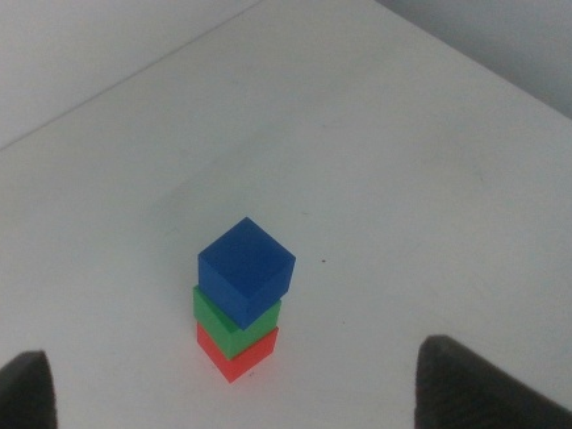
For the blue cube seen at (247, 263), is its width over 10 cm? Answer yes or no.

No

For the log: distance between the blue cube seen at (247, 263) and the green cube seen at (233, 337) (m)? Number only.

0.066

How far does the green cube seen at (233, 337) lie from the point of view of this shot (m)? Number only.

0.448

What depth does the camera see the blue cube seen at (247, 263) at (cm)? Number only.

41.6

